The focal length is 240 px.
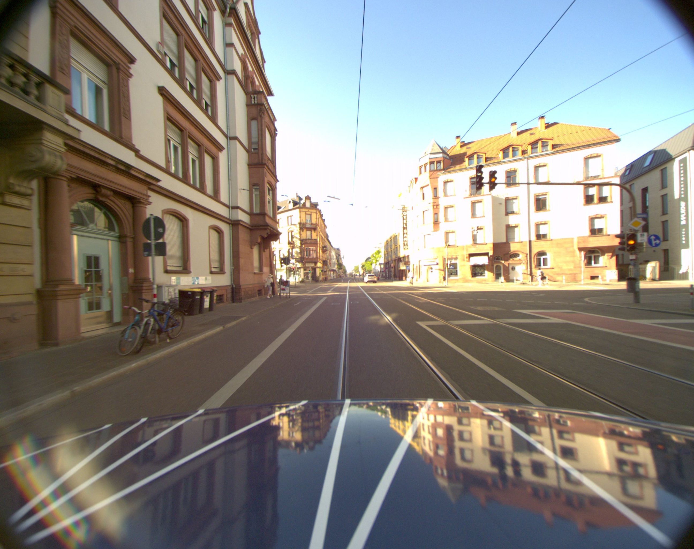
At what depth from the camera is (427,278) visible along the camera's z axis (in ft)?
120

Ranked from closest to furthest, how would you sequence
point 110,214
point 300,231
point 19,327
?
point 19,327 → point 110,214 → point 300,231

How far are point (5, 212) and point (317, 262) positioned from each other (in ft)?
160

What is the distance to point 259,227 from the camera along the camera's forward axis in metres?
15.6

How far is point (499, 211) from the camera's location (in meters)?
31.5

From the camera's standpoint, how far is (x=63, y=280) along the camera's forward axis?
557 centimetres

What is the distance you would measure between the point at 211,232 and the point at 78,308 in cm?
723

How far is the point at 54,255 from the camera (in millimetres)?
5469

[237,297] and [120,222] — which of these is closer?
[120,222]

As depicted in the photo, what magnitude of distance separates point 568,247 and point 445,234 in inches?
539

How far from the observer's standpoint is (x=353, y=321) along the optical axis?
8.76 metres

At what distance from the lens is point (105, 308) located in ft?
23.2

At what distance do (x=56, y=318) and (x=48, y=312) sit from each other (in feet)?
0.58

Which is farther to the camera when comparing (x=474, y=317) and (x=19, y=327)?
(x=474, y=317)

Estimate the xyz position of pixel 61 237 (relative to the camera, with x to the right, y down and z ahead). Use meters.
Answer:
(-6.55, -0.89, 5.56)

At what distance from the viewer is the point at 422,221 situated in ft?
119

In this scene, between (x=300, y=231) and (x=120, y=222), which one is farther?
(x=300, y=231)

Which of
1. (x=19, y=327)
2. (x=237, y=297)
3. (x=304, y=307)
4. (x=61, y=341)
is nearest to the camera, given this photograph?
(x=19, y=327)

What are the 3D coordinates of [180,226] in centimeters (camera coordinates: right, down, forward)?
(-707, -213, 1025)

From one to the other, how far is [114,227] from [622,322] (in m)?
16.1

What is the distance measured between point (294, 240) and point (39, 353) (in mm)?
49950

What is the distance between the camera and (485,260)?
103 ft

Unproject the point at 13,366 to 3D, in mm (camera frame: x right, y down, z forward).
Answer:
(-6357, 1692, 4626)
